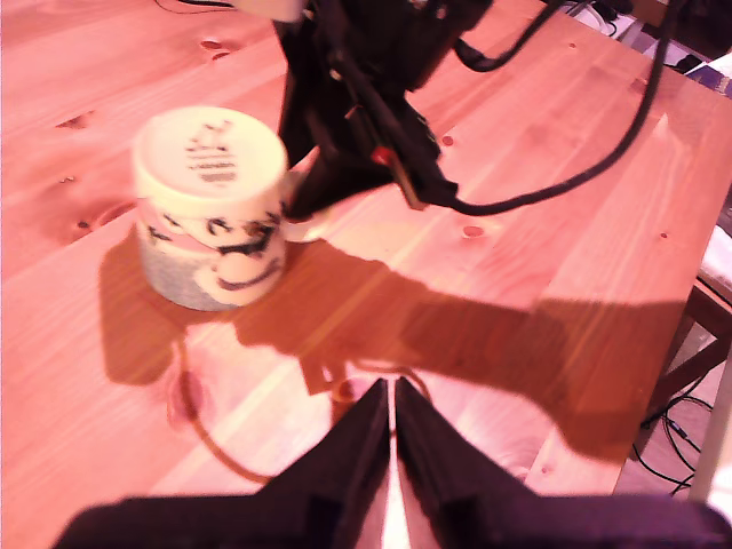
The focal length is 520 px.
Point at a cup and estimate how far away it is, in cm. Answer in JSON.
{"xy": [212, 212], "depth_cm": 24.1}
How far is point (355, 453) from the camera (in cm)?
9.2
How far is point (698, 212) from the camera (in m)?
0.45
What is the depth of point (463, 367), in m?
0.31
